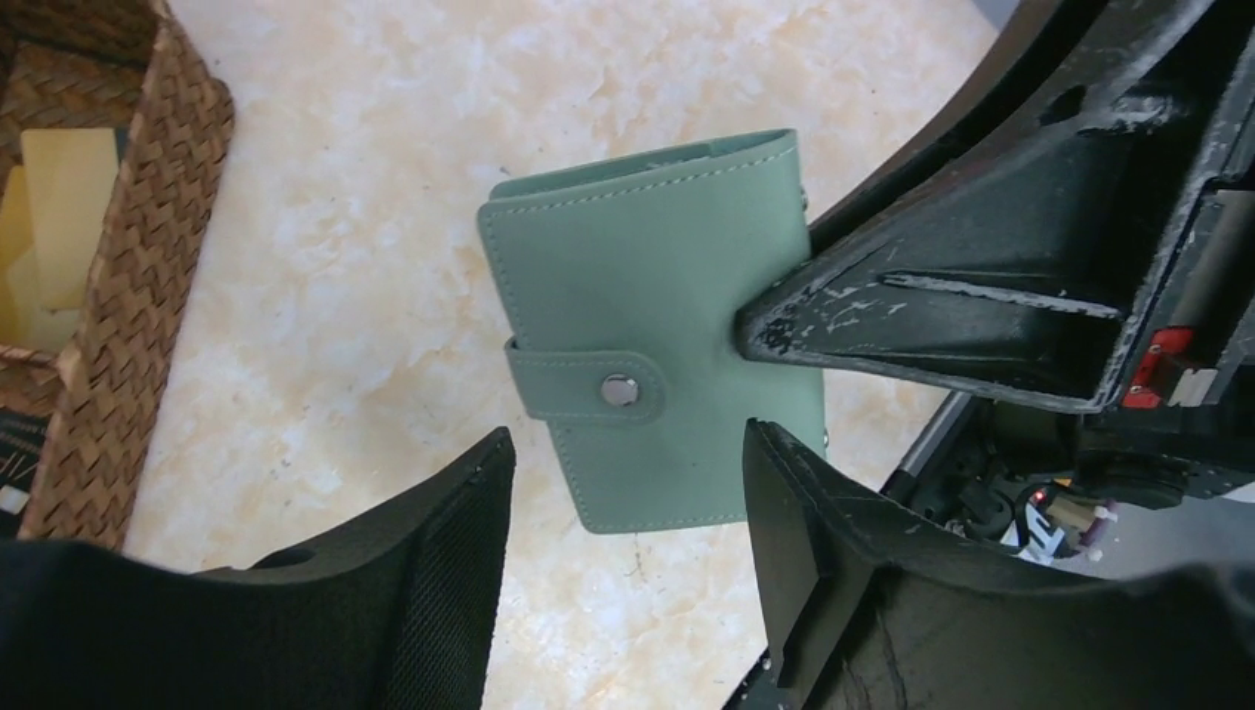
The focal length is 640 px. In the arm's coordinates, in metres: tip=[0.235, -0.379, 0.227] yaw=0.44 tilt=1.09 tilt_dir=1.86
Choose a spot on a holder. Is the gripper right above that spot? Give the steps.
Holder: pixel (653, 327)
Where the gripper would land: (611, 443)
Gap right in the image ≈ 0.005 m
Gap up in the image ≈ 0.027 m
Image right, in the arm's axes = (cos(yaw), sin(yaw)) = (cos(0.44), sin(0.44)) = (0.905, 0.426)
Image up, in the arm's axes = (-sin(yaw), cos(yaw)) = (-0.426, 0.905)
Move = gap right * image right + gap up * image up = 0.005 * (0.905, 0.426) + 0.027 * (-0.426, 0.905) = (-0.007, 0.027) m
New position = tip + move = (0.235, -0.379) + (-0.007, 0.027) = (0.228, -0.352) m
Distance to move = sqrt((-0.007)^2 + 0.027^2) = 0.028 m
Lined up (within 0.02 m)? 0.028 >= 0.02, so no
